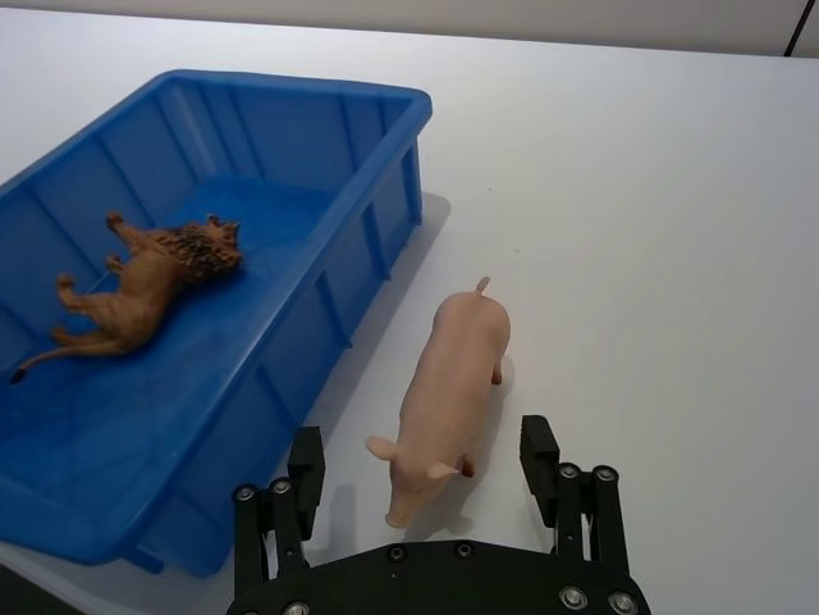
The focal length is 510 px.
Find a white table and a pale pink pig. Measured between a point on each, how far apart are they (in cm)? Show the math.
White table: pixel (666, 231), depth ≈ 27.9 cm
Pale pink pig: pixel (451, 377), depth ≈ 17.7 cm
Offset in the image plane ≈ 14.5 cm
Depth offset = 27.9 - 17.7 = 10.2 cm
Distance = sqrt(offset in the image plane^2 + depth offset^2) = sqrt(14.5^2 + 10.2^2) = 17.7 cm
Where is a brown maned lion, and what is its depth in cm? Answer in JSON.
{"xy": [151, 274], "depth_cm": 25.9}
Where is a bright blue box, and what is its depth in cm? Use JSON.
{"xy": [380, 229], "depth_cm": 24.3}
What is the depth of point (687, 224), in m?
0.280
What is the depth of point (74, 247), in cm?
27.0
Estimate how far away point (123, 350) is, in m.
0.250
